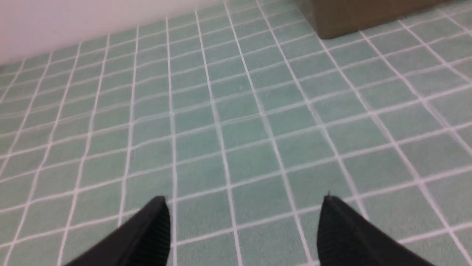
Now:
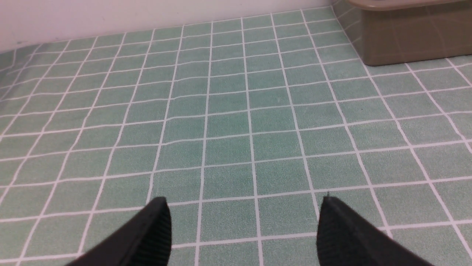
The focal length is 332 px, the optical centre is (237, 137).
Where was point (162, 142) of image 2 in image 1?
[131, 146]
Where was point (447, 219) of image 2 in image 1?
[413, 179]
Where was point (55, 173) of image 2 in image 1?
[25, 194]
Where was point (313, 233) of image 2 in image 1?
[287, 214]
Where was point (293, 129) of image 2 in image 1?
[258, 113]
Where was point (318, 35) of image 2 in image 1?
[272, 16]
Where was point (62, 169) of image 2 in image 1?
[32, 189]
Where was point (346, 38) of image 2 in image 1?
[299, 15]
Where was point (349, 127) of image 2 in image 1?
[312, 103]
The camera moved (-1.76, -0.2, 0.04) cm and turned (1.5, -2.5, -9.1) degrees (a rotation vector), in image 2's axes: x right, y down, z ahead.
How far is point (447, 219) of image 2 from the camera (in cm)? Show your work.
In image 1: (413, 179)
Lens distortion: small
Corrected for the turn = (413, 179) rotated by (-1.5, 2.5, 9.1) degrees = (423, 218)
Shift in x = 423 − 447 = -24 px
Pixels from centre = 423 − 237 = 186 px
Depth = (focal length × move right − pixels from centre × move ahead) ÷ shift = (332 × (-1.76) − 186 × 0.04) ÷ (-24) = (-584.32 − 7.44) ÷ (-24) = -591.76 ÷ (-24) = 24.7 cm
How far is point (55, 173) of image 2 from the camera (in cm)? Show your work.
In image 1: (25, 194)
Lens distortion: small
Corrected for the turn = (25, 194) rotated by (-1.5, 2.5, 9.1) degrees = (37, 169)
Shift in x = 37 − 55 = -18 px
Pixels from centre = 37 − 237 = -200 px
Depth = (focal length × move right − pixels from centre × move ahead) ÷ shift = (332 × (-1.76) − (-200) × 0.04) ÷ (-18) = (-584.32 − (-8)) ÷ (-18) = -576.32 ÷ (-18) = 32.0 cm
